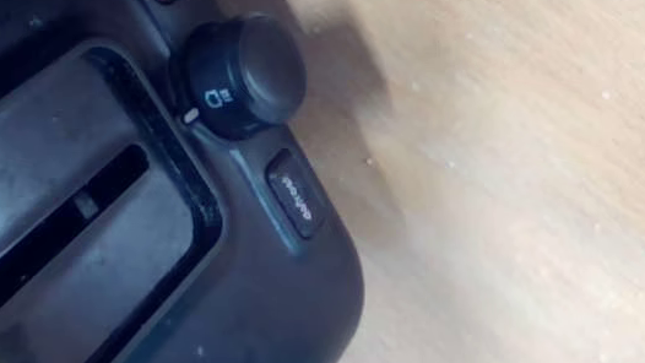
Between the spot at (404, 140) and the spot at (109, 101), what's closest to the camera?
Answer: Pretty sure it's the spot at (109, 101).
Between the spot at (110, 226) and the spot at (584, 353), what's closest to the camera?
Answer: Pretty sure it's the spot at (110, 226).
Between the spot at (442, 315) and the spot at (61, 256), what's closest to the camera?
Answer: Pretty sure it's the spot at (61, 256).
